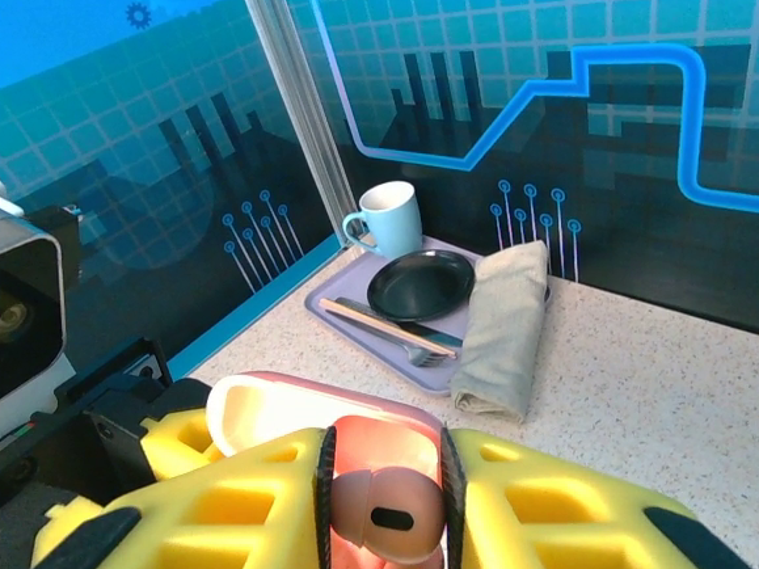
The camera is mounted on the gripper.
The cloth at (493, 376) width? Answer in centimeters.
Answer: Around 8.7 cm, I'd say.
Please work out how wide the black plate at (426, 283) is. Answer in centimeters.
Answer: I'd estimate 14.6 cm.
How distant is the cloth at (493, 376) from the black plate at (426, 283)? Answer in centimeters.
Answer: They're about 21.8 cm apart.
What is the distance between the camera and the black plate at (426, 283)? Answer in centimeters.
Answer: 71.9 cm, roughly.
